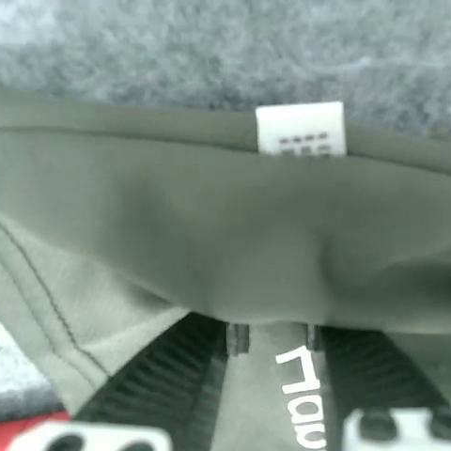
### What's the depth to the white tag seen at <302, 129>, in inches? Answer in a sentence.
Judging by eye, the white tag seen at <302, 129> is 3.5 in from the camera.

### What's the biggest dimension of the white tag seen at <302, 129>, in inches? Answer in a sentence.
Measured end to end, the white tag seen at <302, 129> is approximately 0.7 in.

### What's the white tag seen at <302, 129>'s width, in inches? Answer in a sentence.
The real width of the white tag seen at <302, 129> is roughly 0.4 in.

